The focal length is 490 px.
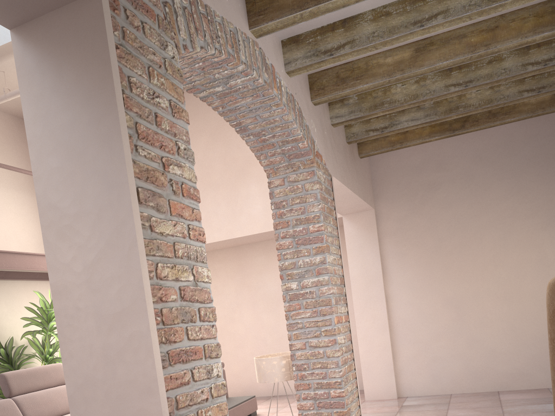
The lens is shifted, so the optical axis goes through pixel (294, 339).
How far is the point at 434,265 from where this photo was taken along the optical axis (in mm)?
5601

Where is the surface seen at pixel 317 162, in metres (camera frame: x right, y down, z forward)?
(0.18, -1.32, 3.65)

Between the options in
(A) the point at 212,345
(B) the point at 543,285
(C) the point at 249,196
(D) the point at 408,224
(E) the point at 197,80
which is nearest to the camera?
(A) the point at 212,345

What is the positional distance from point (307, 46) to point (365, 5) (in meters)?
0.41

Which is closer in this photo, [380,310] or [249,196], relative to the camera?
[380,310]

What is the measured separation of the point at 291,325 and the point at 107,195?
2.30 metres

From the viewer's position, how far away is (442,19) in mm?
2798

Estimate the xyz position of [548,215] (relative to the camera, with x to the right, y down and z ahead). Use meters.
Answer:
(2.67, -1.30, 5.16)

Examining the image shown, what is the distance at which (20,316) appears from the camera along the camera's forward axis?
20.5 ft

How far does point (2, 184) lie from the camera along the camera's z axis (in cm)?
630

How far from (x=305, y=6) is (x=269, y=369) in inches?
95.6

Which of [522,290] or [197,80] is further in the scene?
[522,290]

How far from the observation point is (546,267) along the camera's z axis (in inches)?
205

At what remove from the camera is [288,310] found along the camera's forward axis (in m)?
3.78

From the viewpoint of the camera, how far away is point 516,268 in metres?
5.32

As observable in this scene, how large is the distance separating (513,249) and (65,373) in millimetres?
4913

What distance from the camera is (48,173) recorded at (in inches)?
65.3

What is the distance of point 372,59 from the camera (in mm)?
3463

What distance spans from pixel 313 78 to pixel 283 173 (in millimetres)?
713

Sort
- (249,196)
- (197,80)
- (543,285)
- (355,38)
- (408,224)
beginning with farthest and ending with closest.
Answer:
(249,196) → (408,224) → (543,285) → (355,38) → (197,80)

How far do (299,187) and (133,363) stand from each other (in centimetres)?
244

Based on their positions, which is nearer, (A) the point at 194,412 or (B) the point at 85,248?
(B) the point at 85,248

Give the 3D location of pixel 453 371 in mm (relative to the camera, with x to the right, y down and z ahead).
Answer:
(1835, 369, 5643)
